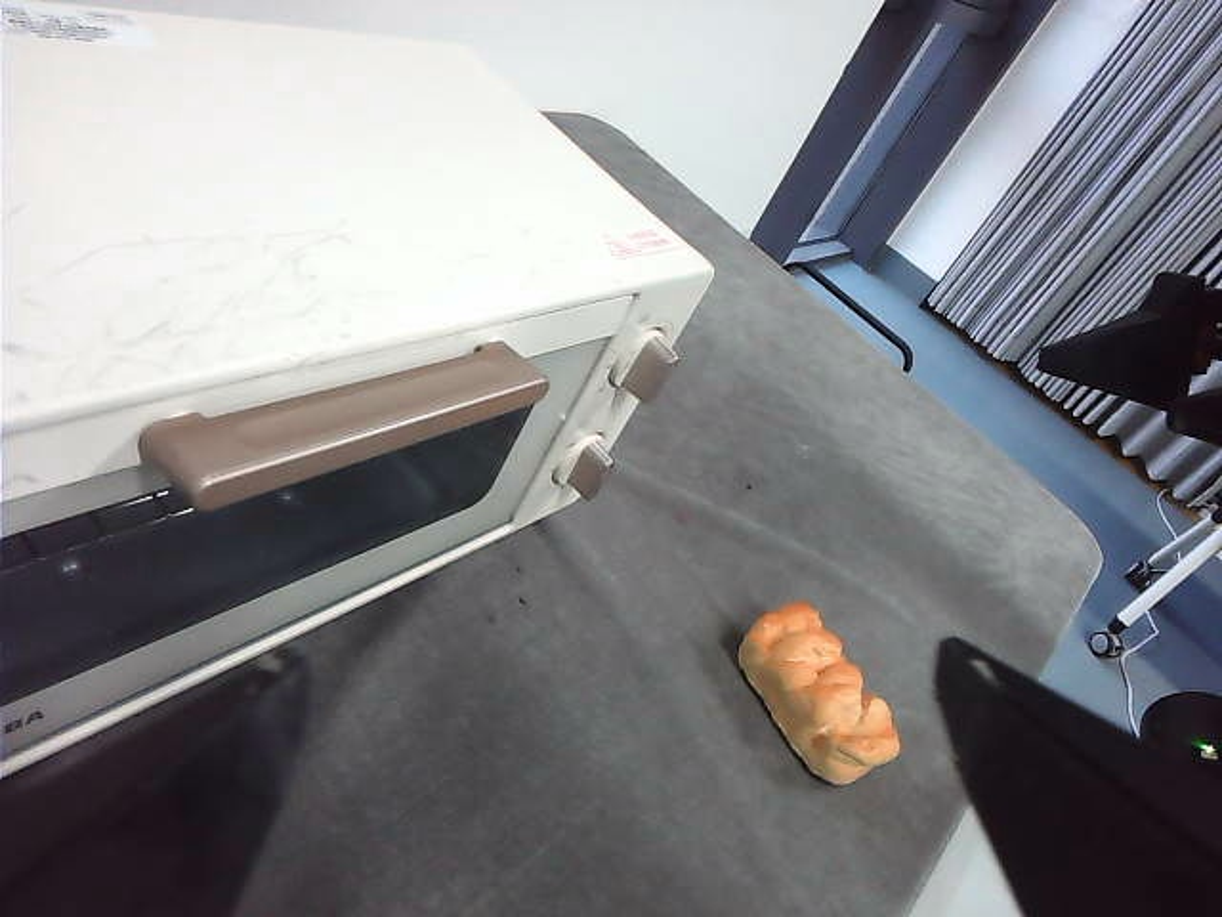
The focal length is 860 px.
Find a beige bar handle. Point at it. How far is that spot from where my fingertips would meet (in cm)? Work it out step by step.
Where the fingertips would meet: pixel (632, 668), depth ≈ 12.3 cm
Beige bar handle: pixel (342, 425), depth ≈ 25.8 cm
Ahead = object depth - fingertip depth = 25.8 - 12.3 = 13.5 cm
Right of the fingertips ≈ -8.5 cm
Down from the fingertips ≈ -4.0 cm
Total distance = √(ahead² + right² + down²) = √(13.5² + (-8.5)² + (-4.0)²) = 16.4 cm
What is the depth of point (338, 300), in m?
0.279
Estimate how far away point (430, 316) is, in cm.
29.5
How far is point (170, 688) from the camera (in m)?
0.348
